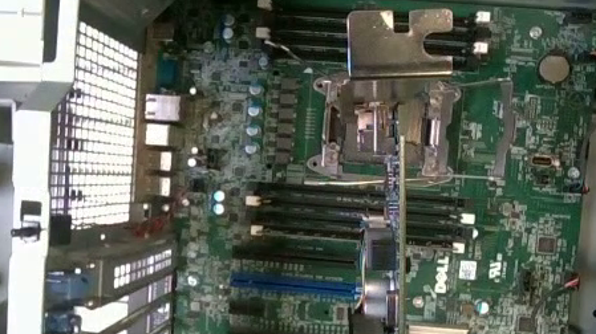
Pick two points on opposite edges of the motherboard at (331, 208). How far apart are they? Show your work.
True size ≈ 28.4 cm
Opposite edges: (177, 206), (579, 213)
Size in the image = √((579 − 177)² + (213 − 206)²) = 402 px
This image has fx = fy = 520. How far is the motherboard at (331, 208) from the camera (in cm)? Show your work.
Distance from the camera = focal length × true size / size in the image = 520 × 28.4 / 402 = 36.7 cm
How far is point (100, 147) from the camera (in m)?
0.29
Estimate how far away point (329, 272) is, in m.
0.37
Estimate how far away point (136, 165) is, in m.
0.34
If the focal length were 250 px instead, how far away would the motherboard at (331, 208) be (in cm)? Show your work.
Distance from the camera = focal length × true size / size in the image = 250 × 28.4 / 402 = 17.7 cm
